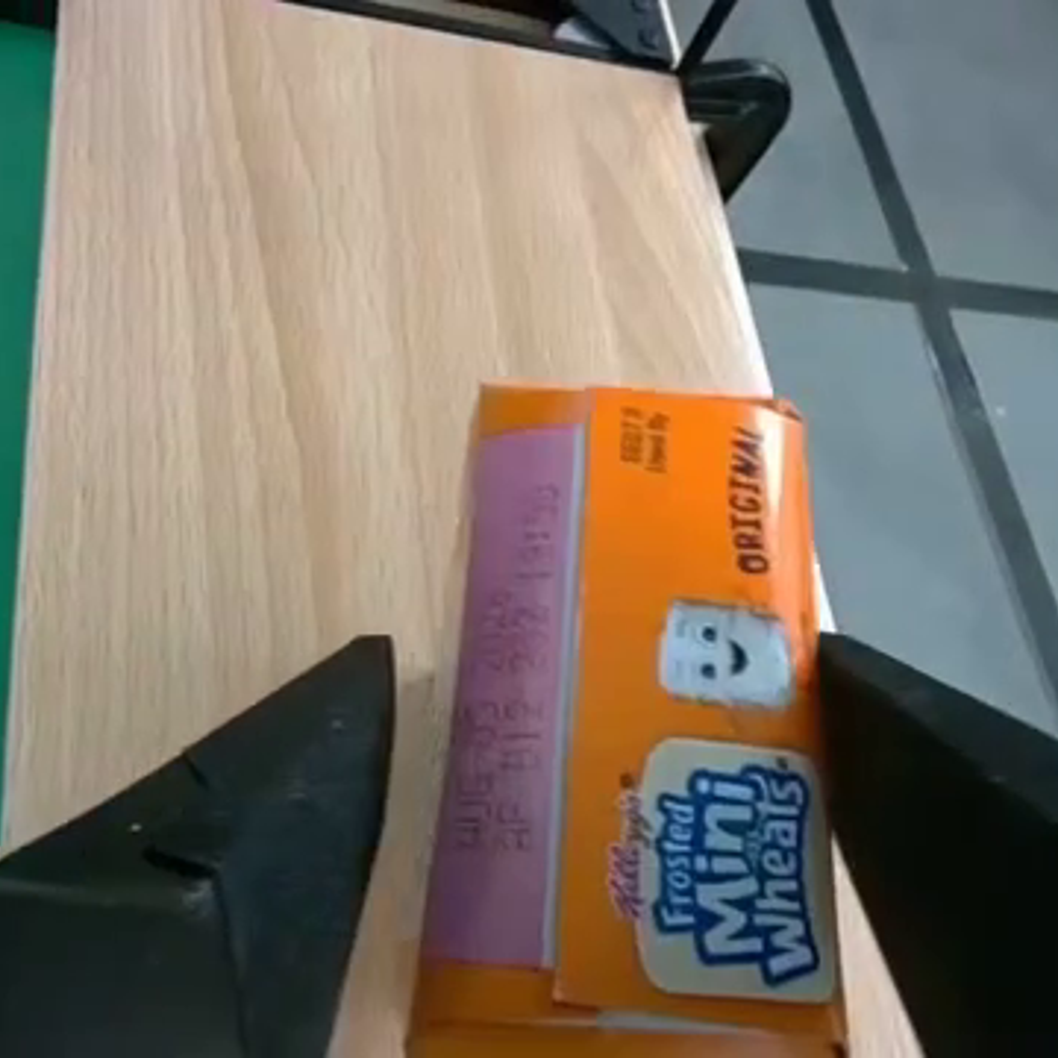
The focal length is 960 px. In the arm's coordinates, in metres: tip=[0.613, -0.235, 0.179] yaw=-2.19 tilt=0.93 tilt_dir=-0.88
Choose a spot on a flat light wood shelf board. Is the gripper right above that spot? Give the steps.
Flat light wood shelf board: pixel (248, 351)
Spot straight below the gripper: (621, 688)
Gap right in the image ≈ -0.051 m
Gap up in the image ≈ 0.116 m
Image right, in the arm's axes = (cos(yaw), sin(yaw)) = (cos(-2.19), sin(-2.19)) = (-0.580, -0.814)
Image up, in the arm's axes = (-sin(yaw), cos(yaw)) = (0.814, -0.580)
Move = gap right × image right + gap up × image up = -0.051 × (-0.580, -0.814) + 0.116 × (0.814, -0.580) = (0.124, -0.026) m
Goal = tip + move = (0.613, -0.235) + (0.124, -0.026) = (0.737, -0.261) m
Length of the move = √(0.124² + (-0.026)²) = 0.127 m
Lined up (within 0.02 m)? 0.127 ≥ 0.02, so no
